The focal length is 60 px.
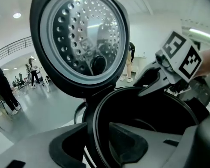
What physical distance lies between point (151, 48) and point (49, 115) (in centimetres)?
358.6

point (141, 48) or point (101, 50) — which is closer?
point (101, 50)

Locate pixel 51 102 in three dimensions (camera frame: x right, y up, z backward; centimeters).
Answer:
(-134.8, -43.6, -128.9)

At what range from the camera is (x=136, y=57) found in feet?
7.613

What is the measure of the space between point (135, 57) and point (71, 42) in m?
2.738

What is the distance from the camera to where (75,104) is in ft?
4.070

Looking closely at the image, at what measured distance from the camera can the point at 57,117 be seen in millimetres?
917

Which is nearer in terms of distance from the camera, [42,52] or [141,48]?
[42,52]

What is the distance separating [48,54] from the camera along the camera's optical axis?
0.071m

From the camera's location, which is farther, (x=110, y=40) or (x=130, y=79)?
(x=130, y=79)

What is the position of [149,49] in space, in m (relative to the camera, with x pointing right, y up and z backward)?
(1.677, 1.311, -2.116)

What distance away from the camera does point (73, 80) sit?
0.374ft

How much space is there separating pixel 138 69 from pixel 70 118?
2548 mm

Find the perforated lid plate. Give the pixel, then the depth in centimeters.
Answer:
[82, 38], 11.1 centimeters

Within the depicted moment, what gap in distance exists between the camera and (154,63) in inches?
7.07

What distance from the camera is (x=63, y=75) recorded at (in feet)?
0.317

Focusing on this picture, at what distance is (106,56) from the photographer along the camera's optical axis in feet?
0.583

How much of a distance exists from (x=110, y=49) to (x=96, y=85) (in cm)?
11.1
